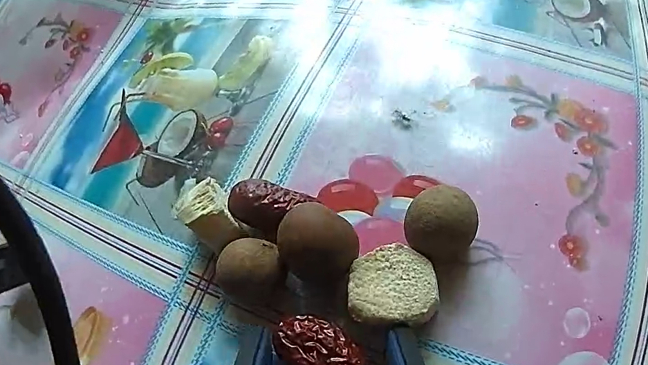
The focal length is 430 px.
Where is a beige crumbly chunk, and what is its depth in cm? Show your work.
Position in the image: (393, 285)
Edge pixels: (348, 284), (437, 284)
Apparent span = 437 − 348 = 89 px
True span ≈ 2.6 cm
Distance = focal length × true span ÷ apparent span = 430 × 2.6 ÷ 89 = 12.6 cm
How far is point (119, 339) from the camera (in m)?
0.15
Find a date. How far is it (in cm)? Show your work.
Position in the image: (259, 203)
Edge pixels: (260, 230), (276, 184)
Apparent span = √((276 − 260)² + (230 − 184)²) = 49 px
True span ≈ 1.7 cm
Distance = focal length × true span ÷ apparent span = 430 × 1.7 ÷ 49 = 14.9 cm
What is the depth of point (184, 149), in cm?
17.7
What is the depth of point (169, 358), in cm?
14.2
